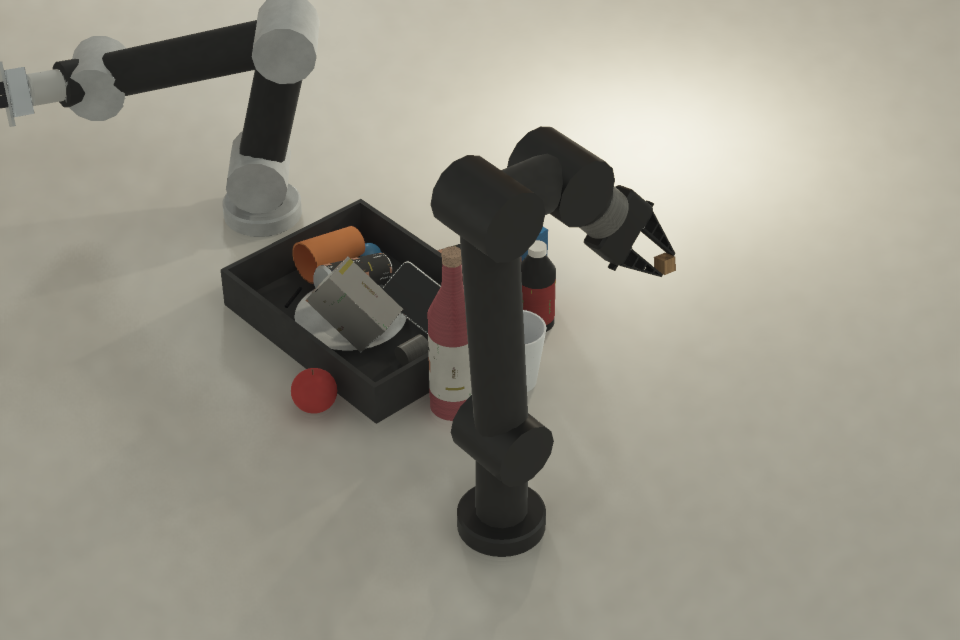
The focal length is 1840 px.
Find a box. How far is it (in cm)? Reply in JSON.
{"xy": [354, 304], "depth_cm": 290.4}
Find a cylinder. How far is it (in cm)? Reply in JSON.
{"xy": [411, 349], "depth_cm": 294.8}
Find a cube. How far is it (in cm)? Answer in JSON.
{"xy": [665, 263], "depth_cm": 261.2}
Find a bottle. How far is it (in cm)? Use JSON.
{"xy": [539, 283], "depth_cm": 296.5}
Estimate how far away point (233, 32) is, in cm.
307.2
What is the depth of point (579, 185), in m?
2.39
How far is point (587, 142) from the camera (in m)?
3.47
